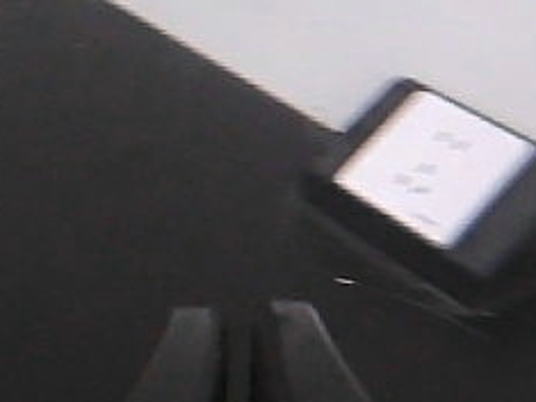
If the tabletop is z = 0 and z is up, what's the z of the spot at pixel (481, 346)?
0.0 cm
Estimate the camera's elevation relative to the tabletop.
38.5 cm
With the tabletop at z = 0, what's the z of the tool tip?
30.2 cm
